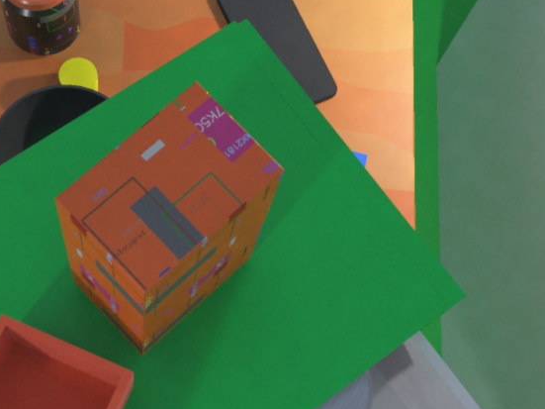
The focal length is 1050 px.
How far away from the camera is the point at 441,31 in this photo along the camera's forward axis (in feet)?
6.21

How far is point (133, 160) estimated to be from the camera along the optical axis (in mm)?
501

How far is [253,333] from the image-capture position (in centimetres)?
65.0

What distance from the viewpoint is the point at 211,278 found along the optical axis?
1.989ft

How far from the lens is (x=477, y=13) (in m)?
1.64

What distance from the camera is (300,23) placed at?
108.3 cm

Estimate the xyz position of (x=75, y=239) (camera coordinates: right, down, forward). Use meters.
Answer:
(-0.099, 0.017, 0.526)

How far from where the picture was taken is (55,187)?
0.66 meters

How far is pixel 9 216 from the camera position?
0.65 metres

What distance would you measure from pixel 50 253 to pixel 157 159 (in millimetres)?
176

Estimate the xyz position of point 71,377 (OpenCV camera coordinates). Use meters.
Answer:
(-0.120, 0.103, 0.625)

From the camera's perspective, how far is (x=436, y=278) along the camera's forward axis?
67.5 centimetres

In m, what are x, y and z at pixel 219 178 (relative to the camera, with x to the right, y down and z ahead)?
(-0.026, -0.012, 0.504)
